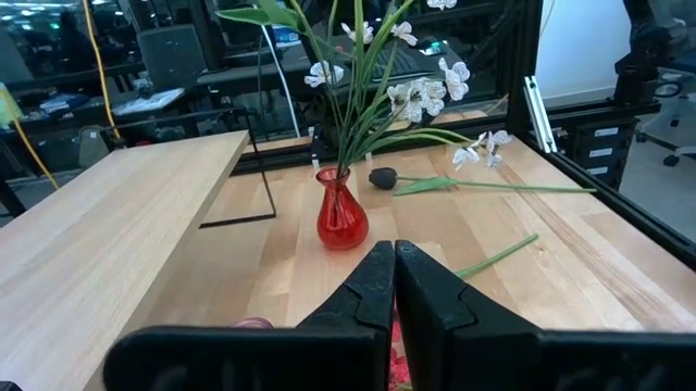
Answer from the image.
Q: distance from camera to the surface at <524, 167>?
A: About 59.2 cm.
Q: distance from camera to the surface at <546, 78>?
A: About 272.3 cm.
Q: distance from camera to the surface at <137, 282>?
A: About 23.0 cm.
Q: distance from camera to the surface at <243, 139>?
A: About 46.3 cm.
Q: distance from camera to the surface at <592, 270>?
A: About 37.7 cm.
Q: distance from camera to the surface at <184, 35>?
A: About 264.5 cm.
